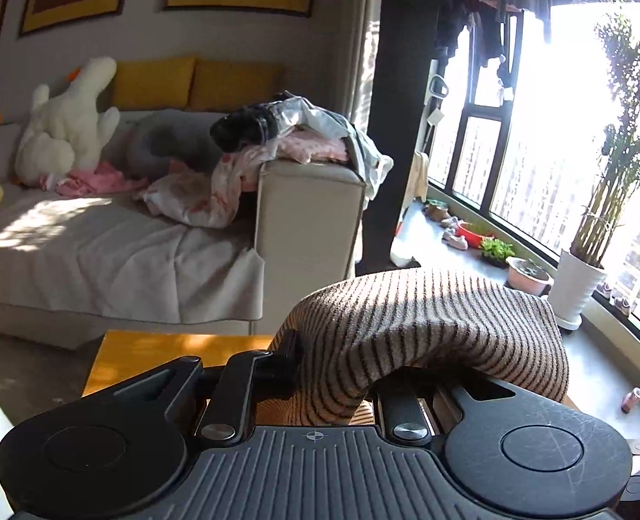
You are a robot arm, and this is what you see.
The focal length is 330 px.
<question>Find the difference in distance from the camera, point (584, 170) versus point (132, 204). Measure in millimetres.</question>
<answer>782 mm</answer>
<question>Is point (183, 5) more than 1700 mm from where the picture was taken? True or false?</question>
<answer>False</answer>
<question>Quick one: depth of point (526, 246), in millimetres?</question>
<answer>2140 mm</answer>
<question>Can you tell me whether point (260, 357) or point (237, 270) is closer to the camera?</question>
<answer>Point (260, 357)</answer>
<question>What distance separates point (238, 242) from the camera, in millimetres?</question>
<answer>759 mm</answer>
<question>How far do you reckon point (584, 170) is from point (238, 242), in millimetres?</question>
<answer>2303 mm</answer>
